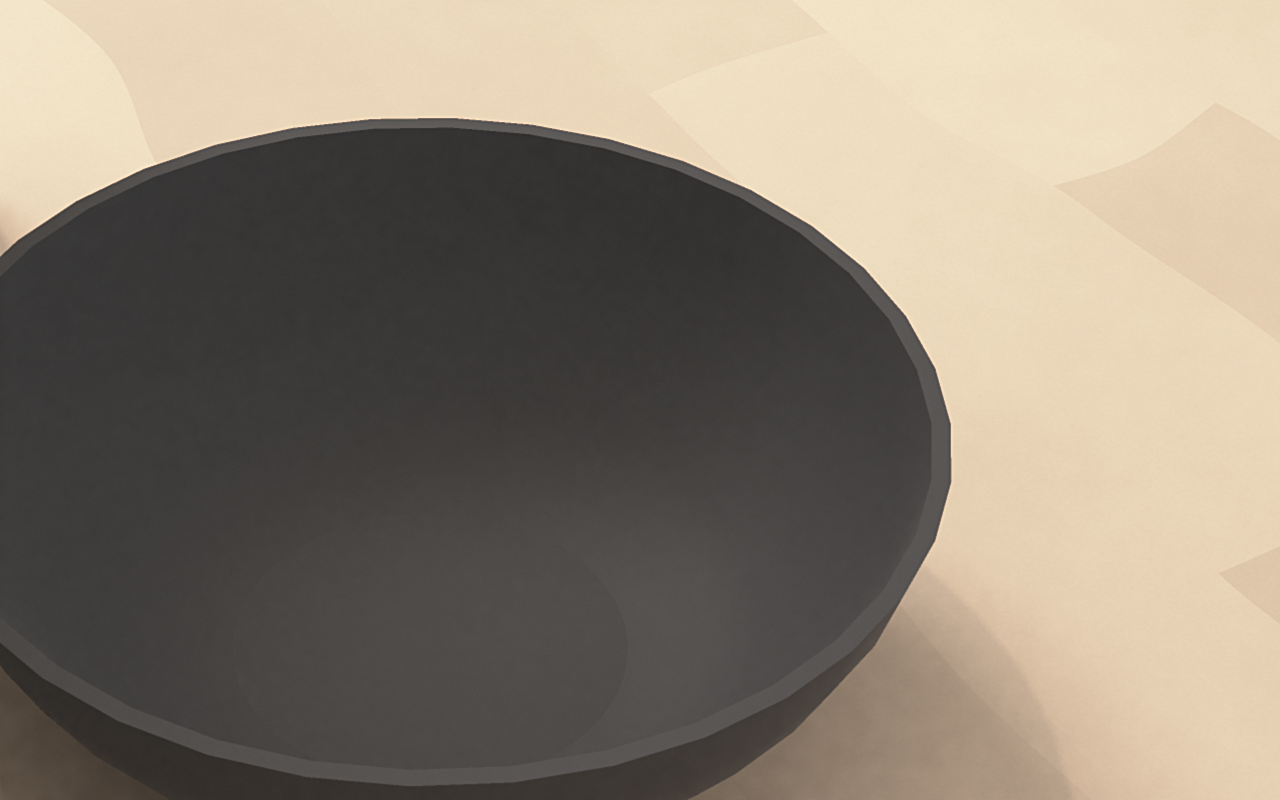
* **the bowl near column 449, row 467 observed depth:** 0.531 meters
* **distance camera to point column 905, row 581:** 0.443 meters
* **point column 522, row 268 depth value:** 0.535 meters
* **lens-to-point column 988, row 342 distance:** 0.576 meters
